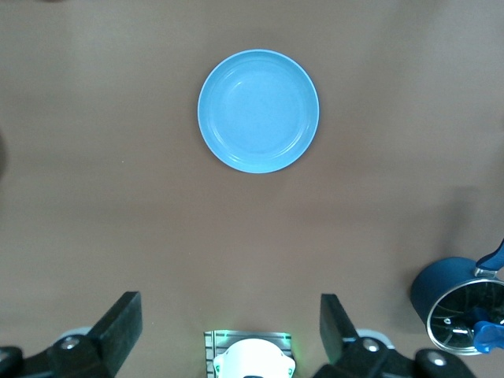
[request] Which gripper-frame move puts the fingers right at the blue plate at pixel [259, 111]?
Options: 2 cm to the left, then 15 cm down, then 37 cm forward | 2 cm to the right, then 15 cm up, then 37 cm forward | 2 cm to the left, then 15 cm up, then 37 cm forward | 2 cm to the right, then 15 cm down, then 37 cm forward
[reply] 2 cm to the right, then 15 cm up, then 37 cm forward
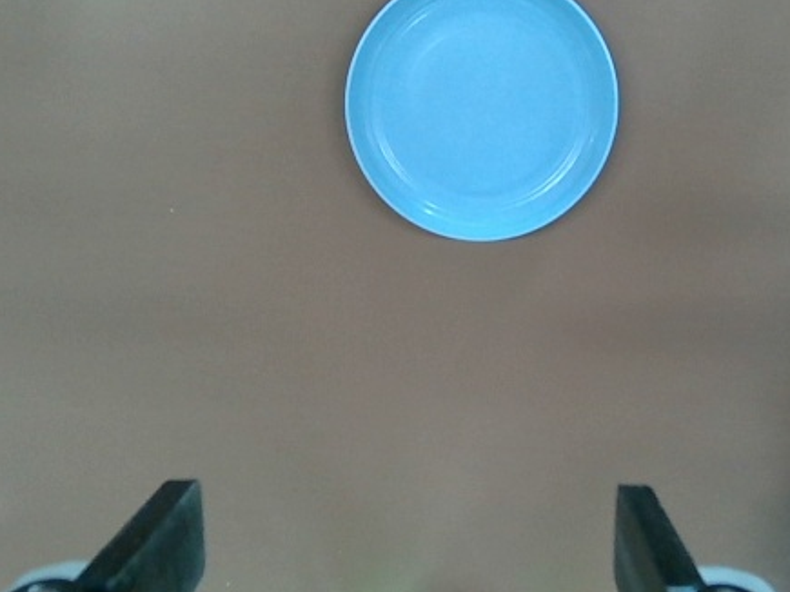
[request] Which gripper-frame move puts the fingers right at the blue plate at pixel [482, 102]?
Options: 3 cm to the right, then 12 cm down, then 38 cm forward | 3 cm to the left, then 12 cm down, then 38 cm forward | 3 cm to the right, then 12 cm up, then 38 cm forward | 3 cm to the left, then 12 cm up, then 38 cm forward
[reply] 3 cm to the right, then 12 cm up, then 38 cm forward
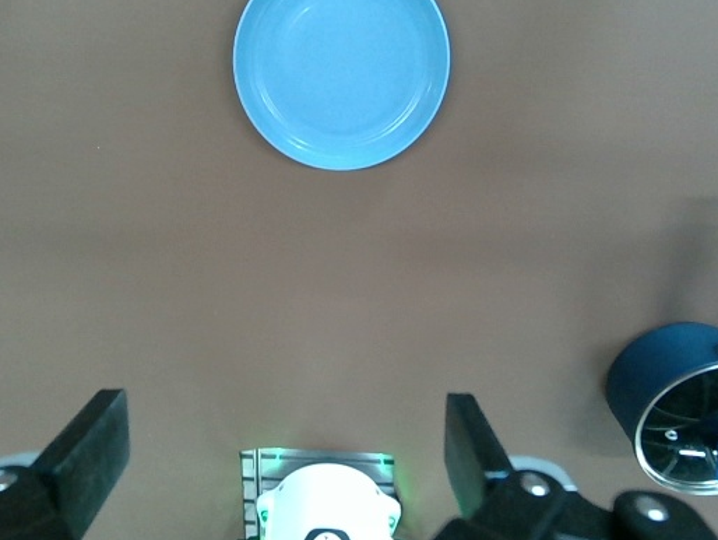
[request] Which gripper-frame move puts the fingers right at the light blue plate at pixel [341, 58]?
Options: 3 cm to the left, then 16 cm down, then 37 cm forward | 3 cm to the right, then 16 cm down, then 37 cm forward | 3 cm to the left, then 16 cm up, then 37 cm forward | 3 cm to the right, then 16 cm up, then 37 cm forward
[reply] 3 cm to the right, then 16 cm up, then 37 cm forward
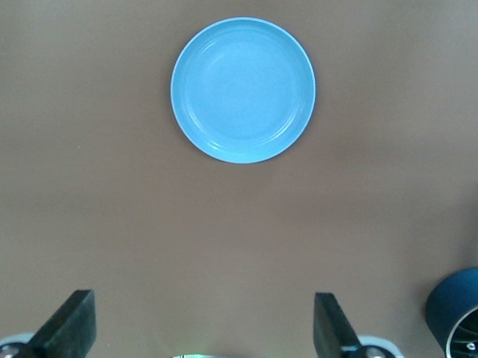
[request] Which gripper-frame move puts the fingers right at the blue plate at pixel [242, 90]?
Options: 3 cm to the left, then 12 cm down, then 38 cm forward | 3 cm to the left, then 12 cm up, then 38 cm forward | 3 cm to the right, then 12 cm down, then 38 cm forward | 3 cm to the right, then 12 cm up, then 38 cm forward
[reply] 3 cm to the right, then 12 cm up, then 38 cm forward
